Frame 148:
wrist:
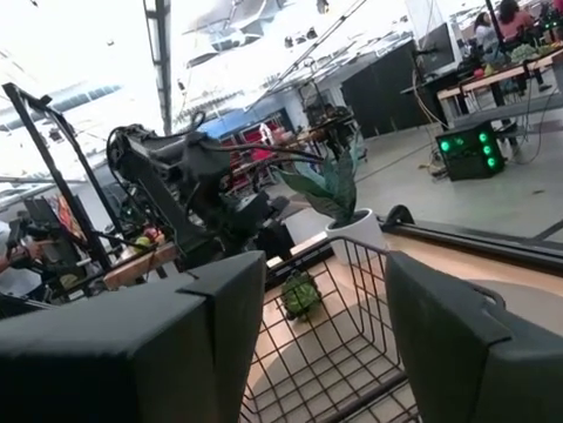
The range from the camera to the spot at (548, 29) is 3.35 meters.
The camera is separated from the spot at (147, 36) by 4.91 meters.
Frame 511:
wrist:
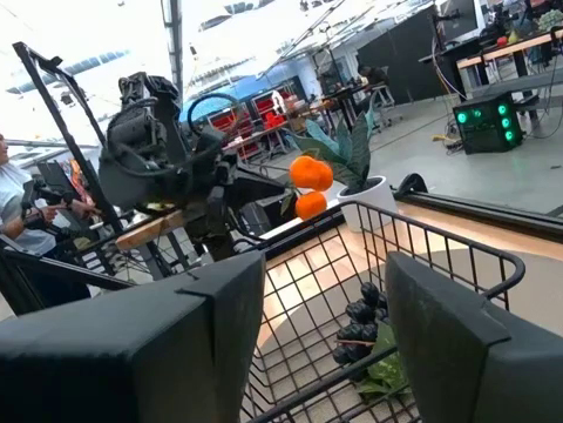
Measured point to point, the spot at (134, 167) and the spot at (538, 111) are 5.32 meters apart.
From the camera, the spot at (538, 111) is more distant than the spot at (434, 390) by 4.41 meters.
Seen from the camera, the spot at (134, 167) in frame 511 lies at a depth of 0.46 meters.
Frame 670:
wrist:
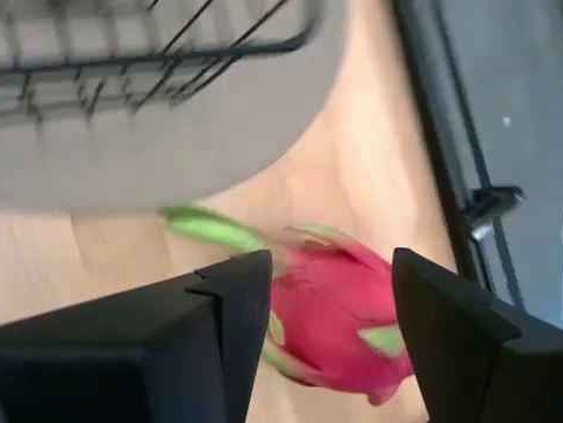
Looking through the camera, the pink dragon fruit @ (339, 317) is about 0.21 meters away.
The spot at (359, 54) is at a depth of 0.32 meters.
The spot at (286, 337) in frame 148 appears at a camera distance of 0.55 meters.
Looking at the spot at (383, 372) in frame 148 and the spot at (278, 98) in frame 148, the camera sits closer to the spot at (383, 372) in frame 148.
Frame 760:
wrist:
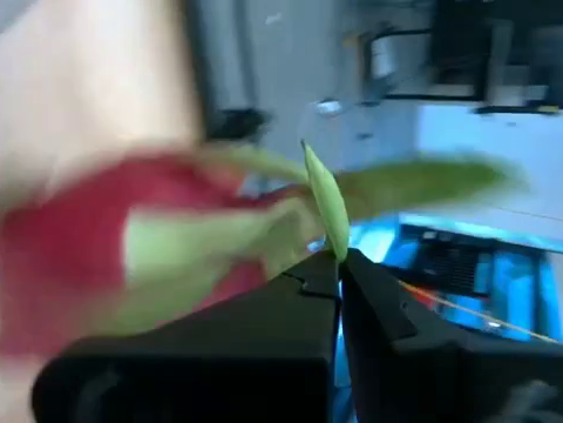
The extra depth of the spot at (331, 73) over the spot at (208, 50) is 1.91 meters.
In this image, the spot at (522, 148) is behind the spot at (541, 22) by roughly 0.89 meters.
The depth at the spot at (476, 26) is 2.66 meters.
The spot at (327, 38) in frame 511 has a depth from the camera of 5.33 meters.
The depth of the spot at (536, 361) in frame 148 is 0.05 meters.
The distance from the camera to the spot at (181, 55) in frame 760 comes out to 0.32 meters.
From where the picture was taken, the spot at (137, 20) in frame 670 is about 0.23 meters away.
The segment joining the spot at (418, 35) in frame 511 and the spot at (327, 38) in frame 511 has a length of 1.33 meters.
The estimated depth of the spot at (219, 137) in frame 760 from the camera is 0.37 meters.
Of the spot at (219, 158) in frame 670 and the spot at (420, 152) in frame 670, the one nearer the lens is the spot at (219, 158) in frame 670.
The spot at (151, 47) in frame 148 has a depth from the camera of 4.97 meters.
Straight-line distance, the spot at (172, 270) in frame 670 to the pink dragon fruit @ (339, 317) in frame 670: 0.11 meters.
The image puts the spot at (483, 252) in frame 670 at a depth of 0.38 meters.
